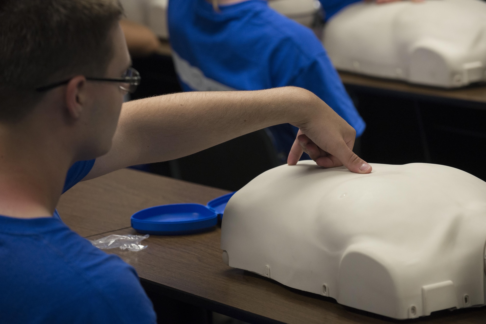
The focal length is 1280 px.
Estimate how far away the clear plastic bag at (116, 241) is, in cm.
225.0
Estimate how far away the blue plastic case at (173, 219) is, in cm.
231.8
